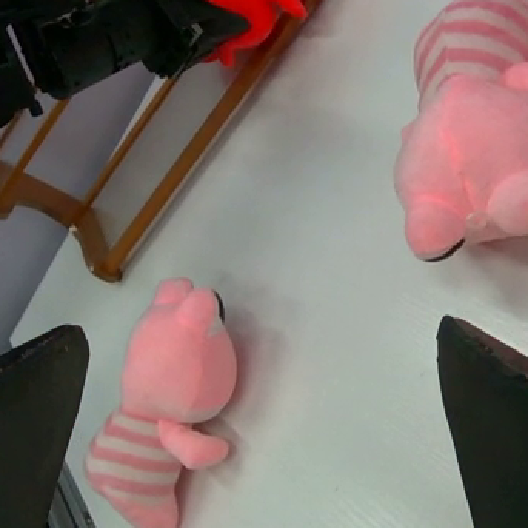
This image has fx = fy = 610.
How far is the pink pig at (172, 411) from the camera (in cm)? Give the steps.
Physical span ≈ 18.9 cm
Opposite edges: (131, 524), (216, 296)
Span in the image = sqrt((216 - 131)^2 + (524 - 296)^2) = 243 px
Distance from the camera = focal length * physical span / span in the image = 610 * 18.9 / 243 = 47.4 cm
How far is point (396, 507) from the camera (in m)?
0.36
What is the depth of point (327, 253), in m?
0.49
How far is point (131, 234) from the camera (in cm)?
70.4
